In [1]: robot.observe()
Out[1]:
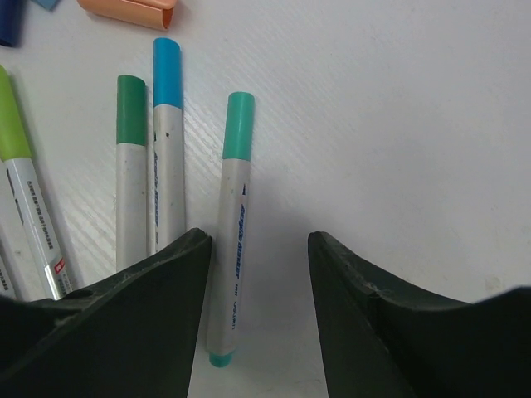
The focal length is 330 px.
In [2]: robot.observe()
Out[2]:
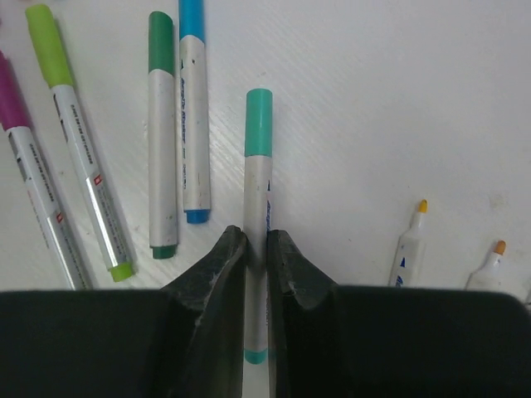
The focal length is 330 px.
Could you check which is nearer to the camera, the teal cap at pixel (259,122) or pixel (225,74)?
the teal cap at pixel (259,122)
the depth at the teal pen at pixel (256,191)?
around 5.6 inches
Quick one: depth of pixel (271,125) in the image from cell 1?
around 6.1 inches
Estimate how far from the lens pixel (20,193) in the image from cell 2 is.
around 6.4 inches
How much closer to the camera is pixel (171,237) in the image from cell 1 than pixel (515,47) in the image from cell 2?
1.2 inches
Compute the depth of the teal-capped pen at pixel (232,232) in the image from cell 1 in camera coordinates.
around 5.9 inches
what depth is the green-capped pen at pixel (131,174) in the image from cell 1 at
around 5.6 inches
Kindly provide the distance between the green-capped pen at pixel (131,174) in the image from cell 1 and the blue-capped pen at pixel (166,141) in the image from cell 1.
around 0.8 inches
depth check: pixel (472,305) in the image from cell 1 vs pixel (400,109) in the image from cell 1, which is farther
pixel (400,109) in the image from cell 1
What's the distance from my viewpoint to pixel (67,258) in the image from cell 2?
around 6.1 inches
